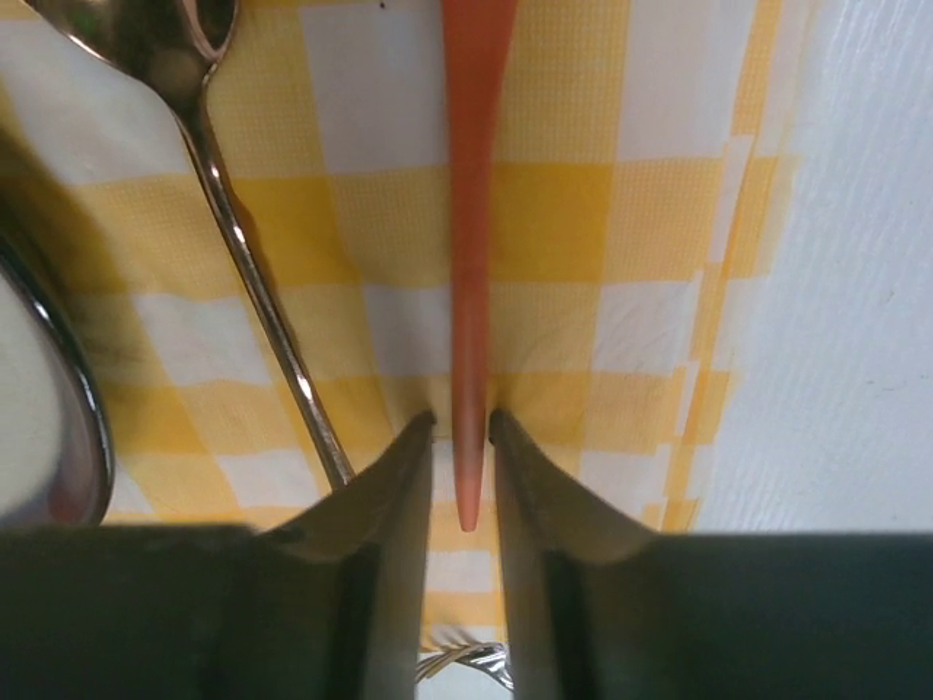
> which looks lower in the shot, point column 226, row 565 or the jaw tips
point column 226, row 565
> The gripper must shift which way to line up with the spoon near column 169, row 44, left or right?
left
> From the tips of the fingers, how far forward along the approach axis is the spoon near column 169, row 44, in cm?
approx. 1.2 cm
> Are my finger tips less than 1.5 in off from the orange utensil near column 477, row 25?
no
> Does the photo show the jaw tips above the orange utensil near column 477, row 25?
no
